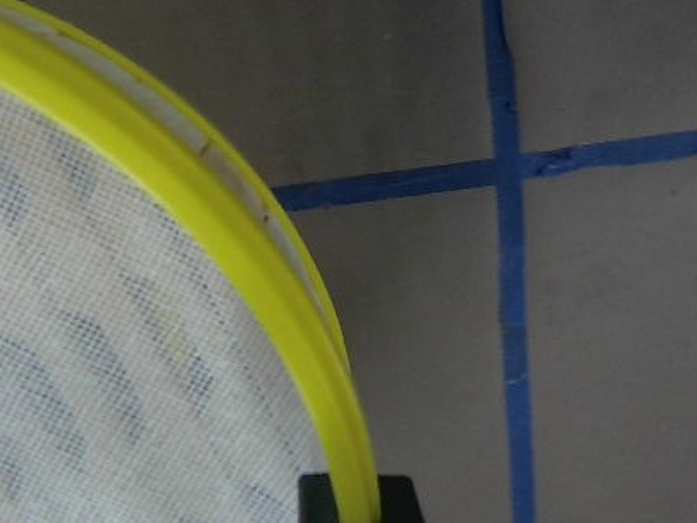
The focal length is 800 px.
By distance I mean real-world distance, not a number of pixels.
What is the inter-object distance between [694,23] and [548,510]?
0.198 meters

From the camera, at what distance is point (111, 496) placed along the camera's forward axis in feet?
0.518

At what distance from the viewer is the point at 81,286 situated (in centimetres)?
14.4

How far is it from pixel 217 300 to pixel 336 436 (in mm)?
33

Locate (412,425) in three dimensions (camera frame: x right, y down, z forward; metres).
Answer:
(0.025, 0.065, 0.322)

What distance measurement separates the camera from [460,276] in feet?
1.010

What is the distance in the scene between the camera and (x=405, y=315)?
0.310m

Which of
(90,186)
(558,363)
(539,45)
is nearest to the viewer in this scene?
(90,186)

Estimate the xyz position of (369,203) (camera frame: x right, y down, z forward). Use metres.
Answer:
(0.007, -0.021, 0.296)

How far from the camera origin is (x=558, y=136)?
0.298 m

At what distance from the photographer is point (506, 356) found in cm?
31.9

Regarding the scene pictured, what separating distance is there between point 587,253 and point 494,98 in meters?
0.070

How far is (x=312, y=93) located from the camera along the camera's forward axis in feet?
0.930

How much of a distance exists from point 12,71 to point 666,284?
0.273m

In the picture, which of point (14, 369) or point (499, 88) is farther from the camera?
point (499, 88)

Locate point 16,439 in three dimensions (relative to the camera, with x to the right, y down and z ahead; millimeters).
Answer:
(-65, 35, 154)

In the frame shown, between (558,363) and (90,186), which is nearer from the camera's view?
(90,186)

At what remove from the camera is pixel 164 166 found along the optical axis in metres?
0.114

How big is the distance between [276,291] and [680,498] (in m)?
0.285

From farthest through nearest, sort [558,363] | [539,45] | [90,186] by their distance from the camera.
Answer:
[558,363] → [539,45] → [90,186]

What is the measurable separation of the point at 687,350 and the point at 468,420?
9.1cm

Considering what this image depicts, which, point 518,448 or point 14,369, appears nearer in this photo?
point 14,369

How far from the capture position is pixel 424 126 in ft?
0.956
